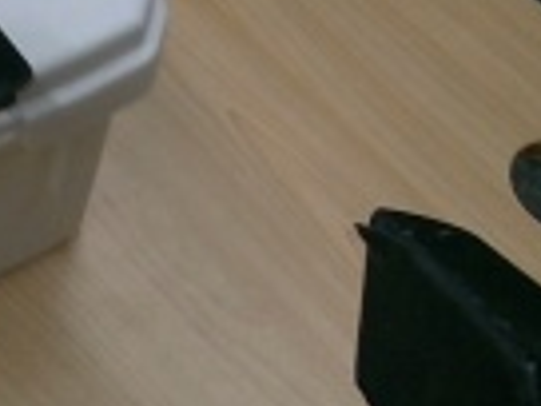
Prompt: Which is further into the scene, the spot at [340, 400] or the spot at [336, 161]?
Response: spot at [336, 161]

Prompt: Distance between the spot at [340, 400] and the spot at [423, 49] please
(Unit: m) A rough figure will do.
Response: 0.18

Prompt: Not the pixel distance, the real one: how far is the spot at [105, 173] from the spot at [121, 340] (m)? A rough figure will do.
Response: 0.07

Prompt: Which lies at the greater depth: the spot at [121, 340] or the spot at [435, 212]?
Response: spot at [435, 212]

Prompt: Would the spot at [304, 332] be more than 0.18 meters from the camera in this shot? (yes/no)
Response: Yes.

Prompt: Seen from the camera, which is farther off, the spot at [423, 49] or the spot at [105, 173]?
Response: spot at [423, 49]

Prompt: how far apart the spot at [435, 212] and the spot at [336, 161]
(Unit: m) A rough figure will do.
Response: 0.05

